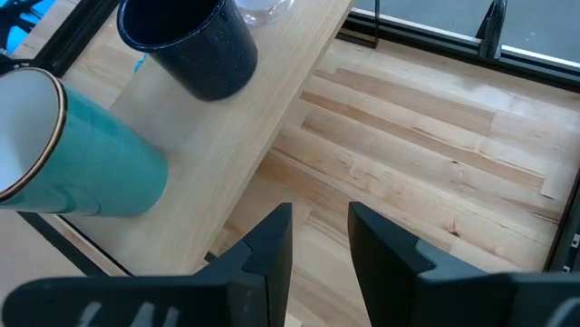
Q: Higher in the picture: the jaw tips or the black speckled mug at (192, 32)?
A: the black speckled mug at (192, 32)
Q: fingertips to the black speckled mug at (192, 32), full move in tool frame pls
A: left by 9cm / up by 7cm / forward by 14cm
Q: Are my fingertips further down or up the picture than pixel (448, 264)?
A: up
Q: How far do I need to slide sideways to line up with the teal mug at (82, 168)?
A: left by 16cm
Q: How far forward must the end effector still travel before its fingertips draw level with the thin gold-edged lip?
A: 7cm
